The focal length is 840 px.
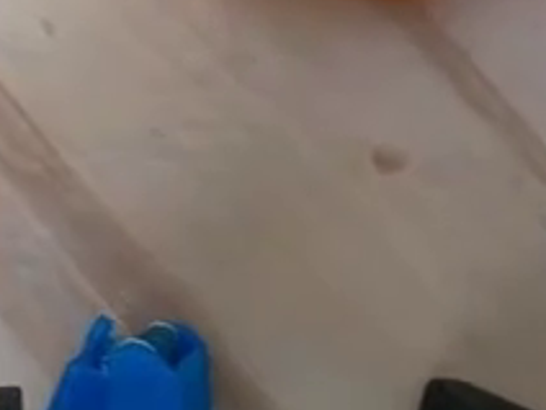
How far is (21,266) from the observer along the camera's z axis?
0.111 meters

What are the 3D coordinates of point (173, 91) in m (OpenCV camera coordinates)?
(-0.013, -0.014, 0.107)

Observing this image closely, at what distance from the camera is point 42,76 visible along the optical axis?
0.357 feet

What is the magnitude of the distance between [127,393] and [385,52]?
5.1 cm

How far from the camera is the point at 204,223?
0.108m

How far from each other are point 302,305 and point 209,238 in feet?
0.048

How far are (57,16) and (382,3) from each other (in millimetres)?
41

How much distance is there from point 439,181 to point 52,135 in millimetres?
50

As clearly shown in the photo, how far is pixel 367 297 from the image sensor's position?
4.22 inches

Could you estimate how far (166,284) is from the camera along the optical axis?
4.31 inches

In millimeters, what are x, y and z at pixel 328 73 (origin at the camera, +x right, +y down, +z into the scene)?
(6, -16, 105)

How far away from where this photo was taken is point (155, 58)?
4.22 inches

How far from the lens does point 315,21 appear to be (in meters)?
0.105

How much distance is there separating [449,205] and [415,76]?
0.63 inches

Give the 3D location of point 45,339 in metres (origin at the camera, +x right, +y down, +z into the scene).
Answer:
(-0.032, 0.019, 0.112)

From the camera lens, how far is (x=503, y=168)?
10.4 centimetres

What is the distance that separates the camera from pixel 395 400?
0.108 metres

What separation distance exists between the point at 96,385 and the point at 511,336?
0.051m
